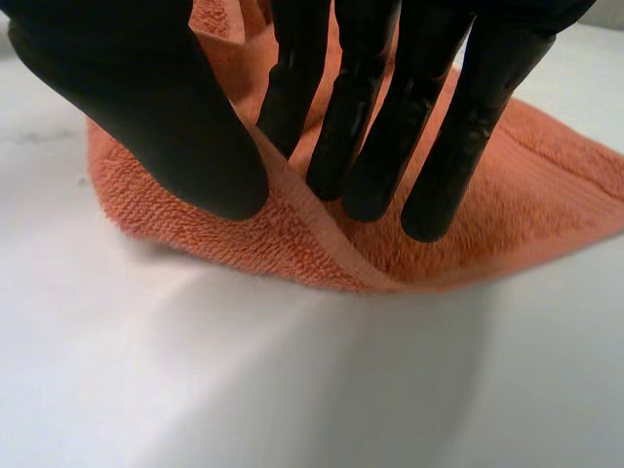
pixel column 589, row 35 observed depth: 491 mm
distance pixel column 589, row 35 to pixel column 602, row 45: 58 mm
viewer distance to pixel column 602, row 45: 447 mm
